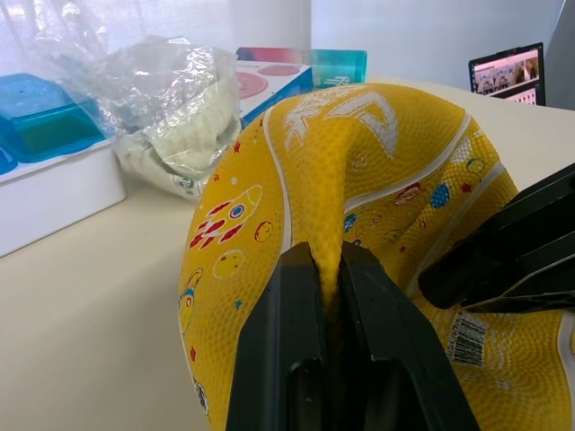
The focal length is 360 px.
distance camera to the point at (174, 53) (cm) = 33.8
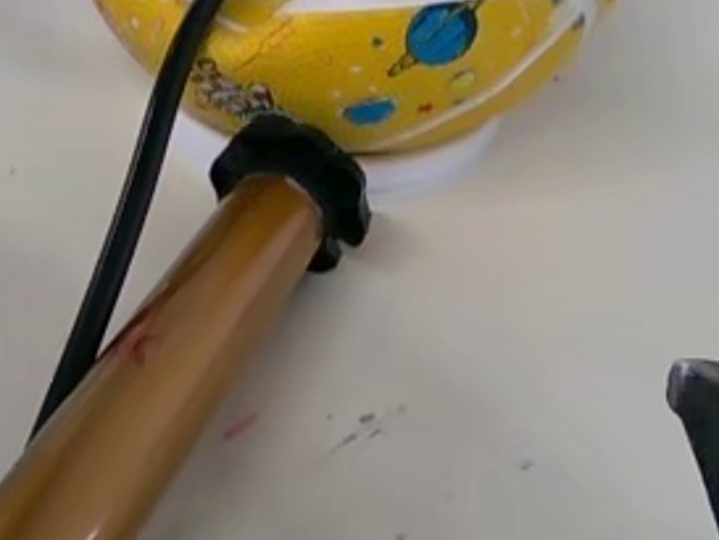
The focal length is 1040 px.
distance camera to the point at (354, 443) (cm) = 24.4
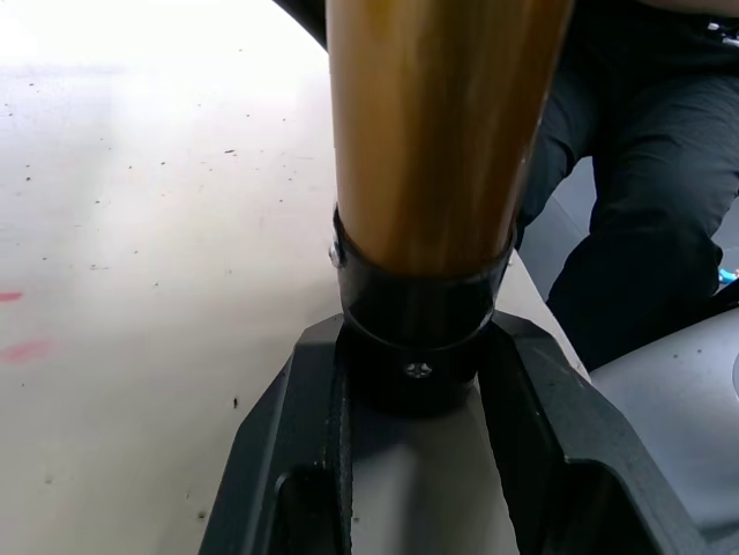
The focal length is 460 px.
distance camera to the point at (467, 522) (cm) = 8.1
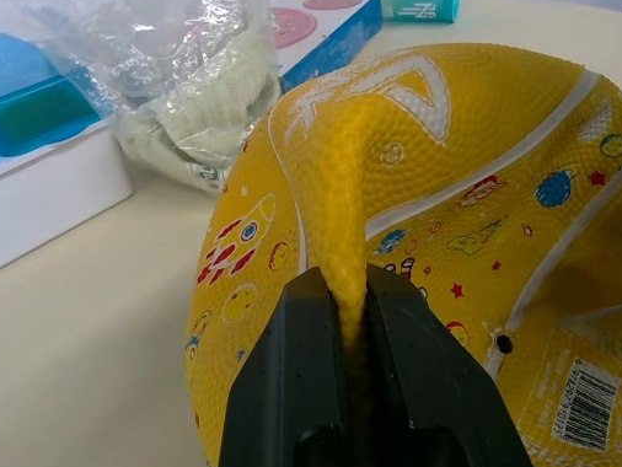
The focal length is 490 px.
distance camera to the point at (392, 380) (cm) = 6.4
